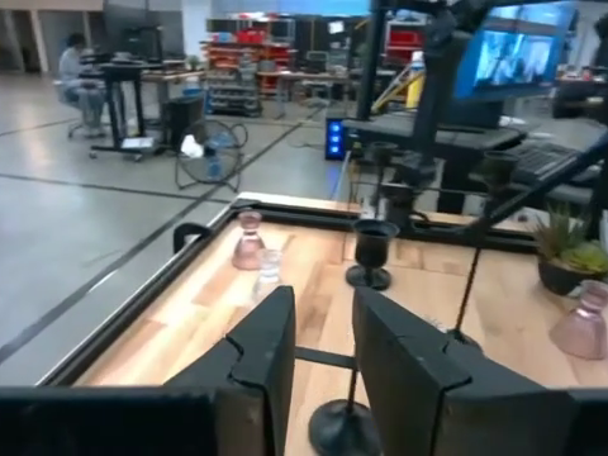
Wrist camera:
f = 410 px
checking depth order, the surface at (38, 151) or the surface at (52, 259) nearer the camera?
the surface at (52, 259)

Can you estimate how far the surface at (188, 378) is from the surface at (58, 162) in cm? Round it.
about 412 cm

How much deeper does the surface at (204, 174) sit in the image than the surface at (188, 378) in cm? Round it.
about 328 cm

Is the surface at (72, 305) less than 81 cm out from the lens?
no

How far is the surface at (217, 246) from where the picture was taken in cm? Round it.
about 70 cm

